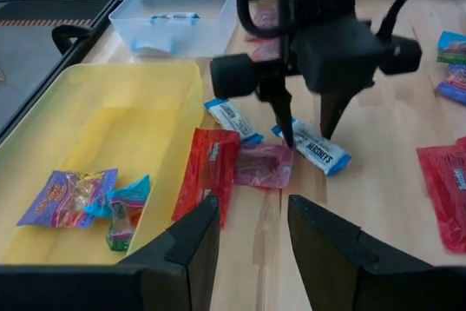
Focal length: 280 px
In this wrist-cam shot, is the yellow bin located at (136, 102) on the left or the right side of the fingers?
Answer:
Left.
Quick check: fingertips to the yellow bin located at (136, 102), along the approach axis, how far? Roughly is fine.
Answer:
29 cm.
